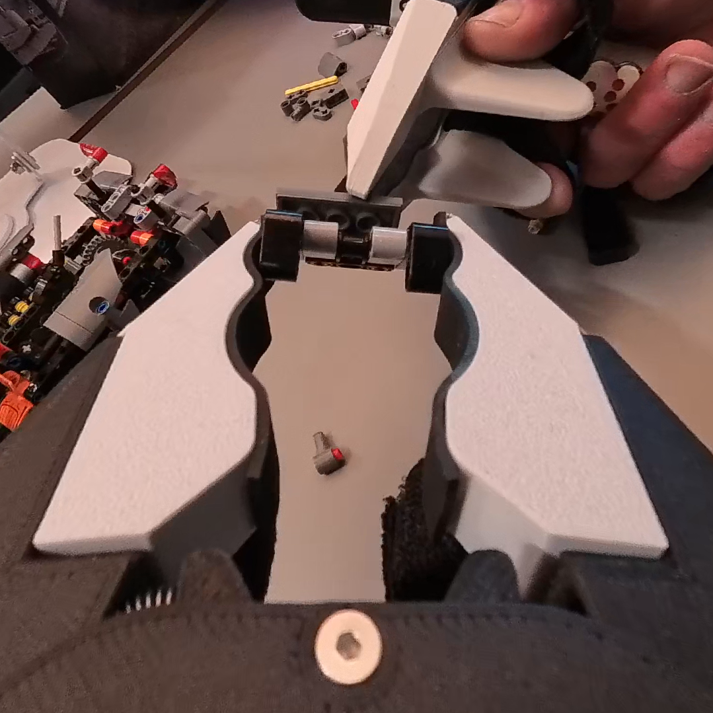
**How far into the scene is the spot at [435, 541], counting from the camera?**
17.7 cm.

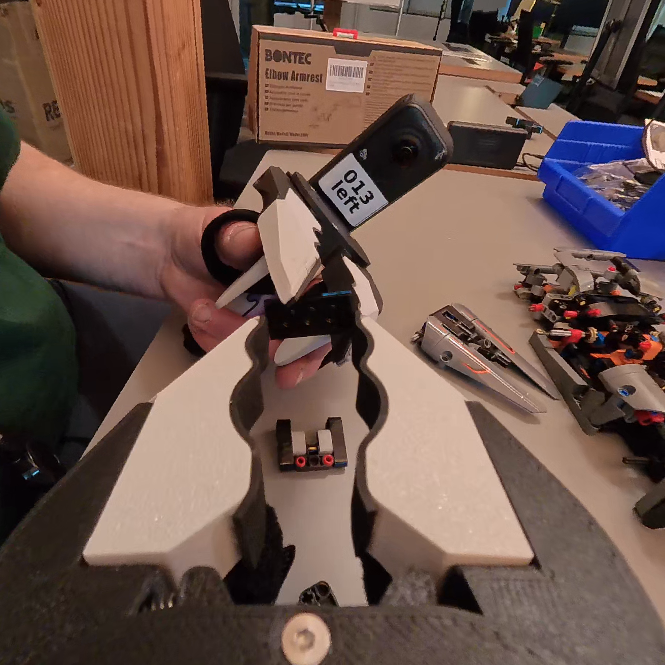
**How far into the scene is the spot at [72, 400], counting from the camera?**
26.6 cm.

